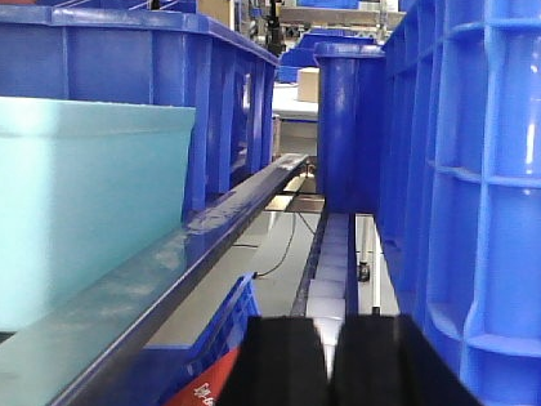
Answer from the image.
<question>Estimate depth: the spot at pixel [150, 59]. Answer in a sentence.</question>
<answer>That's 50.2 cm.</answer>
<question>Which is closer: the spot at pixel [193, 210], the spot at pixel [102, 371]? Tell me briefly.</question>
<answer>Looks like the spot at pixel [102, 371].</answer>
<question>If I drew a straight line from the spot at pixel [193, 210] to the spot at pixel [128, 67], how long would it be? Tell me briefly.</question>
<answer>Roughly 12.4 cm.</answer>
